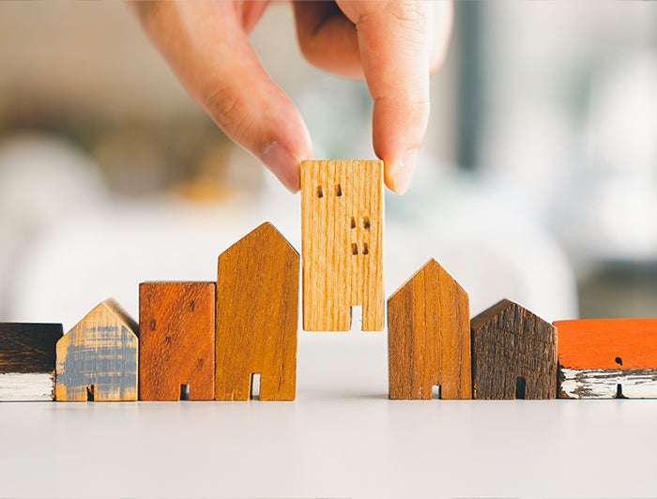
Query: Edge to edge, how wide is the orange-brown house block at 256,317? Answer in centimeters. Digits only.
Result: 1.8
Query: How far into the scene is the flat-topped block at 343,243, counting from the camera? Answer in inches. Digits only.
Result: 10.3
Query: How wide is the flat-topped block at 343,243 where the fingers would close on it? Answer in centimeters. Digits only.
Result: 1.8
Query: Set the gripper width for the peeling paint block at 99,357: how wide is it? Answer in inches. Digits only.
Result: 0.8
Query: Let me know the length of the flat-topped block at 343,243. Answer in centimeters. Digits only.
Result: 3.8
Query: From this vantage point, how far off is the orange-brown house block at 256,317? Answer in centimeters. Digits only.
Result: 26.9
